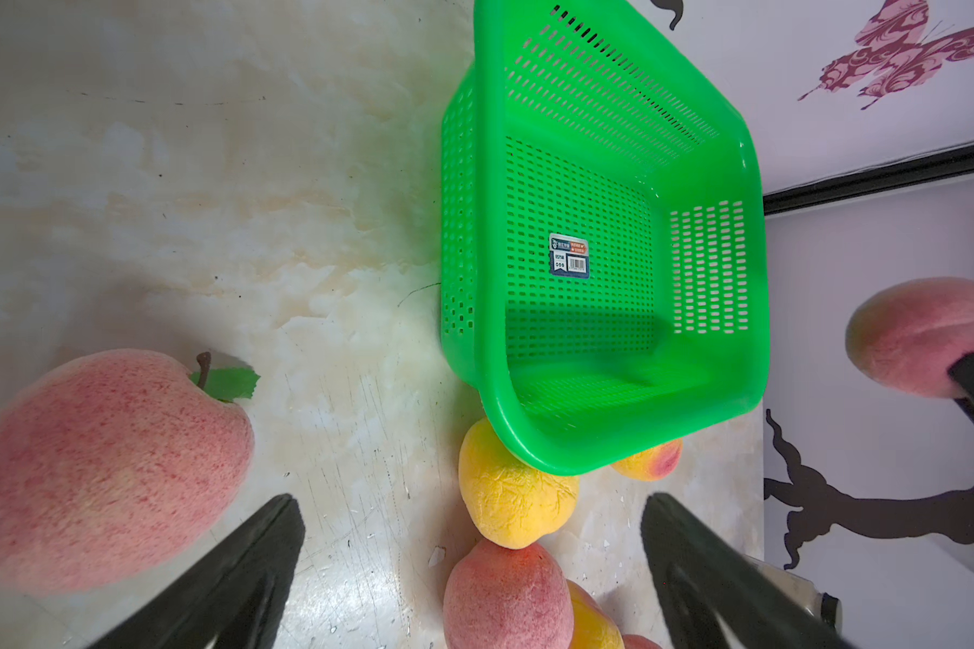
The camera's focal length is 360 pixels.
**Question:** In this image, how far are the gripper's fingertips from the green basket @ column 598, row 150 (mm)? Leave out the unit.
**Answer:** 343

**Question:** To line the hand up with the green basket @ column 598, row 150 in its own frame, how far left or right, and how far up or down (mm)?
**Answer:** 126 right, 61 up

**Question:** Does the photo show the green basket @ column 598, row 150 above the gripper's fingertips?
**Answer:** yes

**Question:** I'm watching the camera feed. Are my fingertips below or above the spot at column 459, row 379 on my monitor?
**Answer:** below

